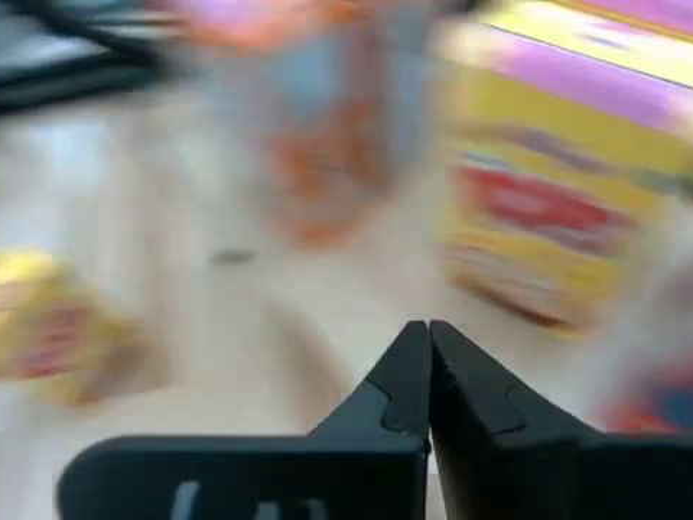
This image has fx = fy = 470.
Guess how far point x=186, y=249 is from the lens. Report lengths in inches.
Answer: 17 inches
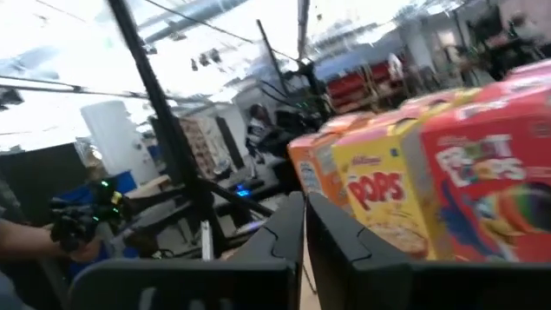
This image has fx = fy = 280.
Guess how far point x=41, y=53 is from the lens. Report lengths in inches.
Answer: 137 inches
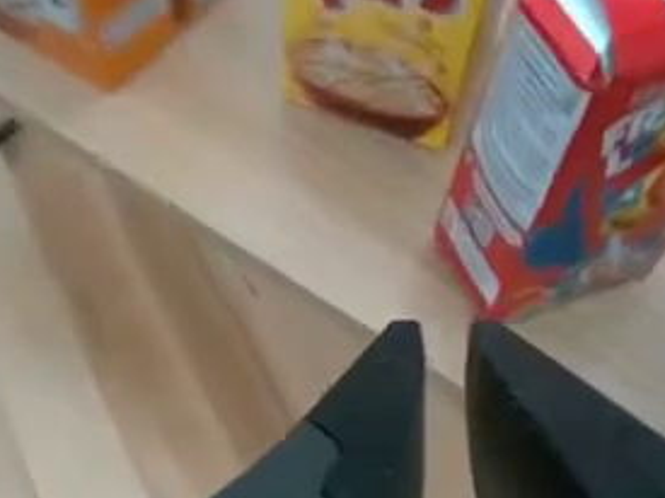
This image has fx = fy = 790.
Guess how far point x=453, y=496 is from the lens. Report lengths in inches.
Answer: 15 inches
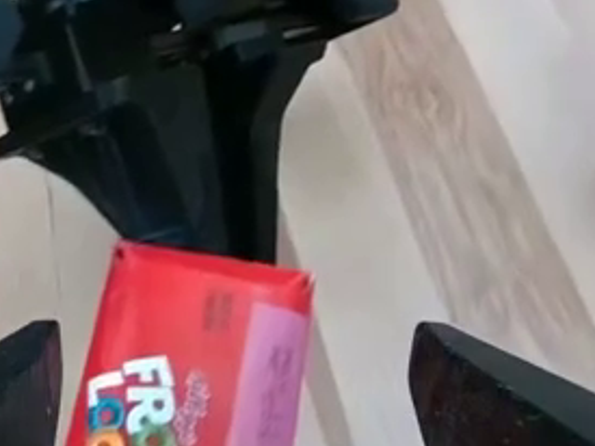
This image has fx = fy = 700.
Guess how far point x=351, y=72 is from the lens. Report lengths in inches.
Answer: 12 inches
